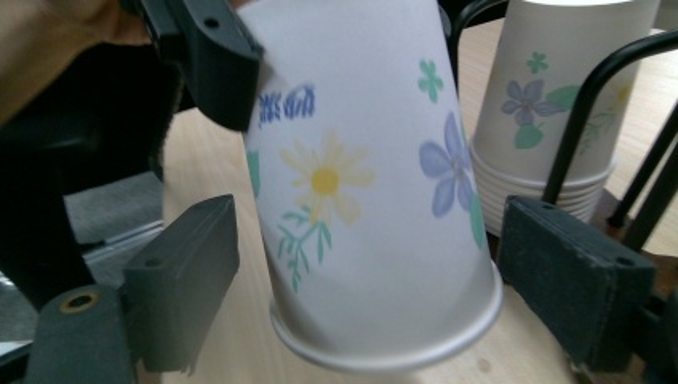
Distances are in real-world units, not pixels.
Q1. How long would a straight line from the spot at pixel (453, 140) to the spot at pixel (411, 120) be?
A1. 13 millimetres

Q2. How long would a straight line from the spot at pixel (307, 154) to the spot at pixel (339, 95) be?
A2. 14 millimetres

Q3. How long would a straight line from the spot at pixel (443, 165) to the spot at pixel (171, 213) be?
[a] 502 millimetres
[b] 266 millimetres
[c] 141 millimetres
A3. [b] 266 millimetres

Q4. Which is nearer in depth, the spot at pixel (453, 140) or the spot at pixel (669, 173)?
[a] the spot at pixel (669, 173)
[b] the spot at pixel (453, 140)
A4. [b] the spot at pixel (453, 140)

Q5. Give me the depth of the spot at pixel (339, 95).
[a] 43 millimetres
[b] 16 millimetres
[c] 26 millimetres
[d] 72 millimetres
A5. [d] 72 millimetres

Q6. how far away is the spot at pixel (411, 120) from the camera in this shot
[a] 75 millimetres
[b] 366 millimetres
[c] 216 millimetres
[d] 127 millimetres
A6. [a] 75 millimetres

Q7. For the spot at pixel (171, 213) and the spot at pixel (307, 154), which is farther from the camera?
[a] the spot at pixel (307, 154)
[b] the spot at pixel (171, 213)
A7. [b] the spot at pixel (171, 213)

